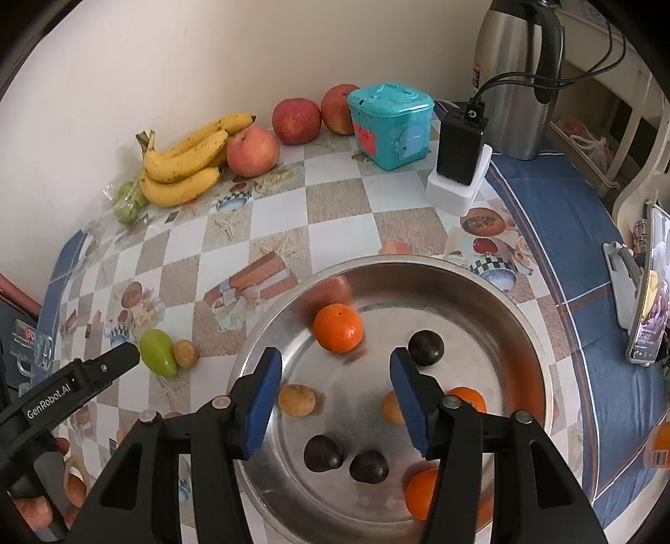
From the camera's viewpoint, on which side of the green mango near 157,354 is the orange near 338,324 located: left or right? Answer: right
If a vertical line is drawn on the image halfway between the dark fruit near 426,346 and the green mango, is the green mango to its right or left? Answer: left
